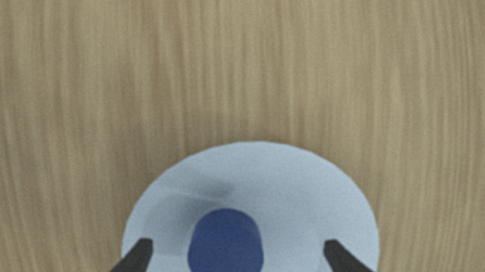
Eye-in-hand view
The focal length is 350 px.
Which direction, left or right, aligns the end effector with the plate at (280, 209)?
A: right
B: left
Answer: A
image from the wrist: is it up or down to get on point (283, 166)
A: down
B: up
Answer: B
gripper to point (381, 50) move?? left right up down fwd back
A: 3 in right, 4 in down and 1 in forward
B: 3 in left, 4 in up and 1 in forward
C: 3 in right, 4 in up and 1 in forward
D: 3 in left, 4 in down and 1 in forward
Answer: C
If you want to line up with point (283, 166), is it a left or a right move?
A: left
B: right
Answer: B
